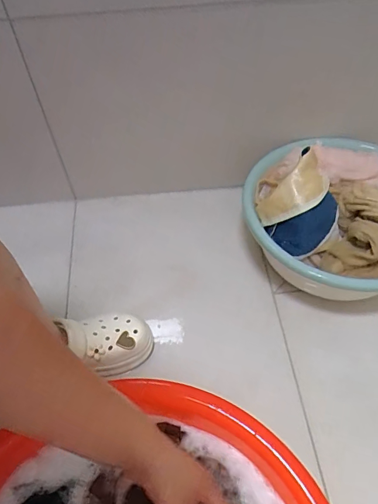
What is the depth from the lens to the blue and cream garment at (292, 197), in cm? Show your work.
Edges: (263, 178), (316, 250)
Real size across the line of sight: about 16.7 cm
Size in the image = sqrt((316 - 263)^2 + (250 - 178)^2) = 89 px
Focal length: about 400 px
Distance from the camera = focal length * real size / size in the image = 400 * 16.7 / 89 = 75.1 cm
